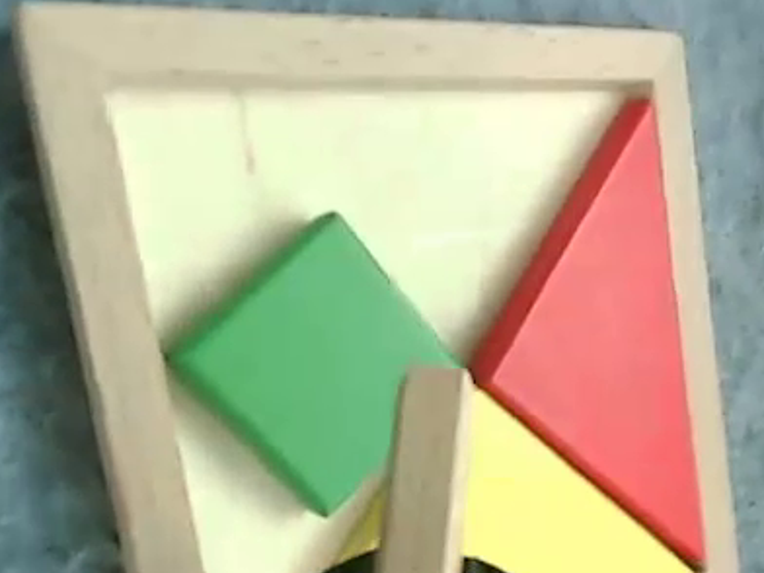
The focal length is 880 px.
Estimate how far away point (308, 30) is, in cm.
13.8
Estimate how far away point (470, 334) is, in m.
0.17
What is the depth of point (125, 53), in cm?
12.3
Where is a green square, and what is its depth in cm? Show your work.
Position in the image: (306, 361)
Edges: (242, 437), (407, 294)
Span in the image = sqrt((407 - 242)^2 + (437 - 294)^2) = 218 px
Actual span: about 3.6 cm
Distance from the camera = focal length * actual span / span in the image = 880 * 3.6 / 218 = 14.5 cm
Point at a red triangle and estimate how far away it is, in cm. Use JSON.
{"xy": [609, 365], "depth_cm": 17.6}
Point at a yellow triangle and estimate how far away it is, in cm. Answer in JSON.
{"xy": [560, 513], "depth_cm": 17.1}
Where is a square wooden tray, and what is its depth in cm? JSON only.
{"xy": [65, 240], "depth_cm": 12.1}
